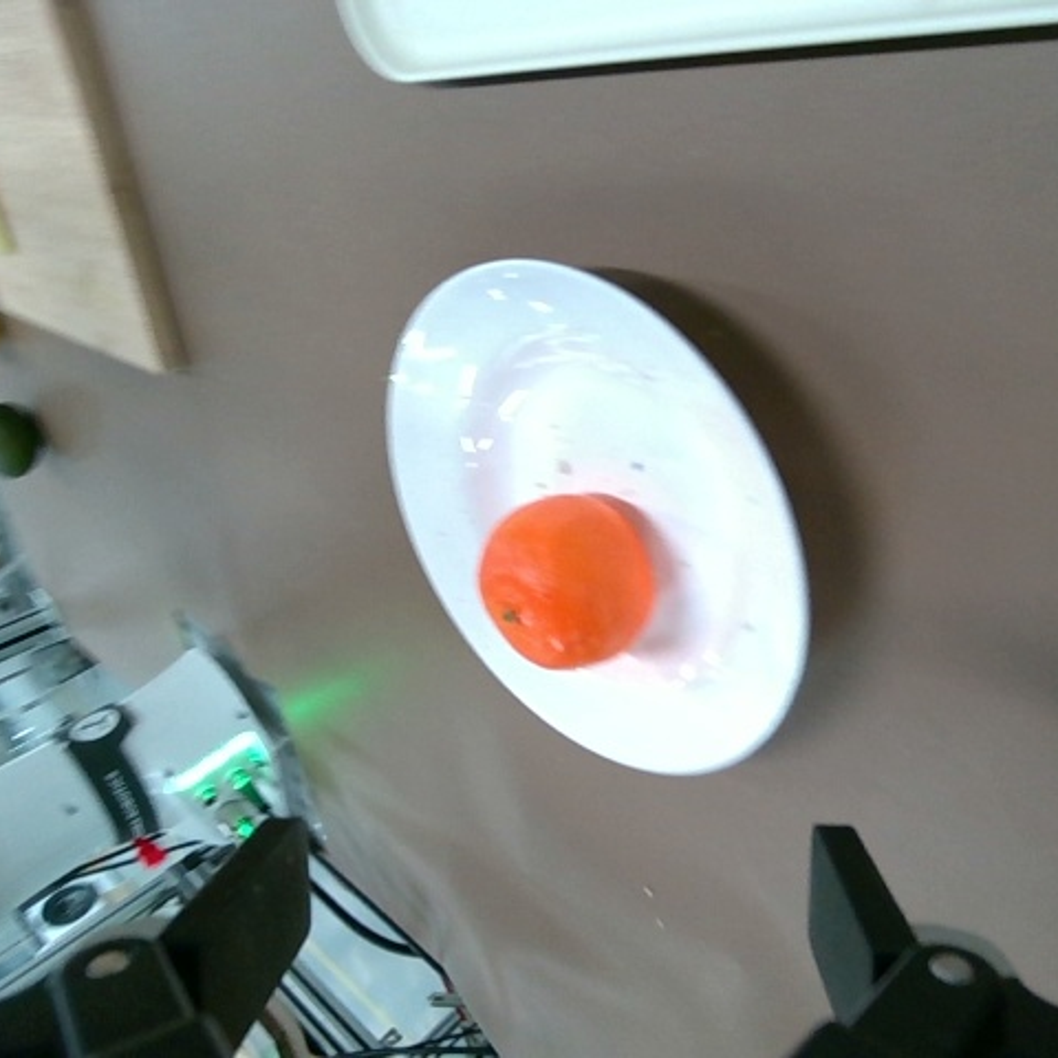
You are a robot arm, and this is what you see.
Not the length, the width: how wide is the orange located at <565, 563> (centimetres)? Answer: 7.0 centimetres wide.
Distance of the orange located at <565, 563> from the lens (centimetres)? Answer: It's roughly 32.4 centimetres from the lens.
